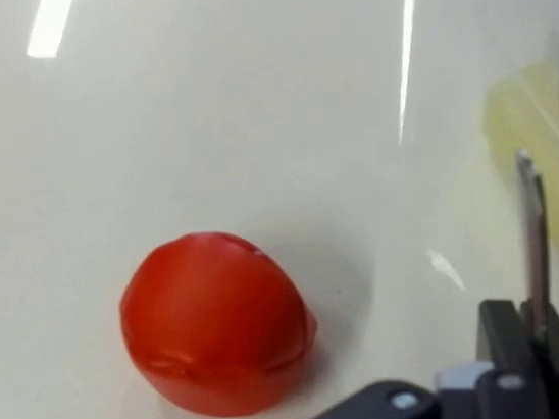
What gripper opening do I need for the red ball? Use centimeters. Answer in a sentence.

I'd estimate 6 centimetres.

